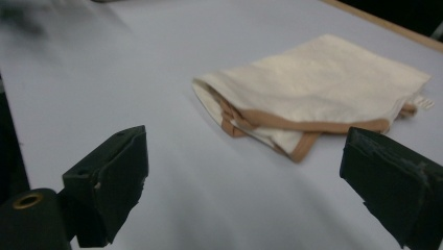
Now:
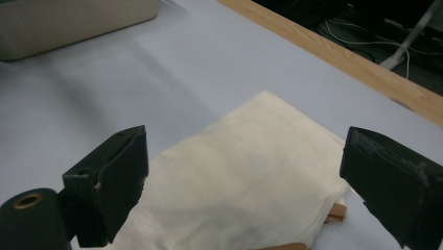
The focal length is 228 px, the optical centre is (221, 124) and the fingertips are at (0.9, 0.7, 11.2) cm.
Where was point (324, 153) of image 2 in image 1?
[388, 75]
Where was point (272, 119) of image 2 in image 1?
[336, 51]
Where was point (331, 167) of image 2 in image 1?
[396, 83]
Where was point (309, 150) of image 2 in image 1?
[374, 73]
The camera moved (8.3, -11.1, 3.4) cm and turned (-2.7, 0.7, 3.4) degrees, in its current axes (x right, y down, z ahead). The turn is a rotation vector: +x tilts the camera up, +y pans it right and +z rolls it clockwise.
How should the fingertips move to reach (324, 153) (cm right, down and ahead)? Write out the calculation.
Match in image 1: (388, 75)
Lens distortion: small
Without the rotation = (388, 75) rotated by (2.7, -0.7, -3.4) degrees = (382, 54)
Disparity in y = 54 - 153 = -99 px
Pixels from centre = 54 - 124 = -70 px
Depth = (focal length * move down - pixels from centre * move ahead) / disparity = (228 * (-11.1) - (-70) * 3.4) / (-99) = (-2530.8 - (-238)) / (-99) = -2292.8 / (-99) = 23.2 cm
Right of the camera = (x - centre x) * depth / focal length = (324 - 221) * 23.2 / 228 = 10.5 cm
Down from the camera = (y - centre y) * depth / focal length = (153 - 124) * 23.2 / 228 = 3.0 cm
Offset = (right, down, depth) - fingertips = (10.5, 3.0, 23.2) - (0.9, 0.7, 11.2) = (9.6, 2.3, 12.0) cm
Between the fingers? no
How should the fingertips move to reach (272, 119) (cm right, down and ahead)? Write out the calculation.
Match in image 1: (336, 51)
Lens distortion: small
Without the rotation = (336, 51) rotated by (2.7, -0.7, -3.4) degrees = (330, 33)
Disparity in y = 33 - 119 = -86 px
Pixels from centre = 33 - 124 = -91 px
Depth = (focal length * move down - pixels from centre * move ahead) / disparity = (228 * (-11.1) - (-91) * 3.4) / (-86) = (-2530.8 - (-309.4)) / (-86) = -2221.4 / (-86) = 25.8 cm
Right of the camera = (x - centre x) * depth / focal length = (272 - 221) * 25.8 / 228 = 5.8 cm
Down from the camera = (y - centre y) * depth / focal length = (119 - 124) * 25.8 / 228 = -0.6 cm
Offset = (right, down, depth) - fingertips = (5.8, -0.6, 25.8) - (0.9, 0.7, 11.2) = (4.9, -1.3, 14.6) cm
Between the fingers? no
